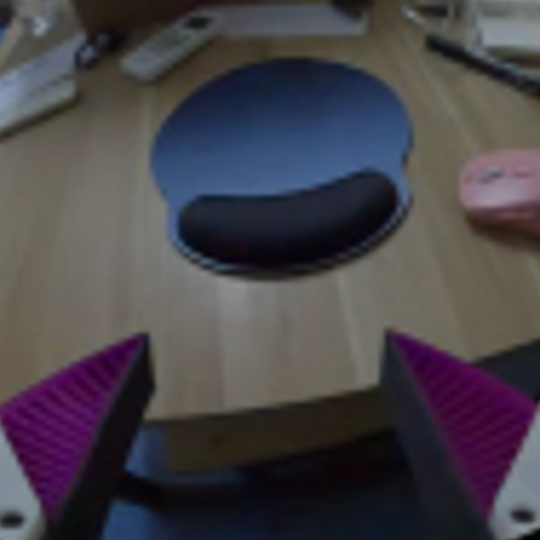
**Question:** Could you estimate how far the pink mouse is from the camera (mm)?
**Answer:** 312 mm, roughly.

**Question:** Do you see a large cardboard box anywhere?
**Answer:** No.

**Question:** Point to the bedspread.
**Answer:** I'd need a view that shows the bedspread, and this one doesn't.

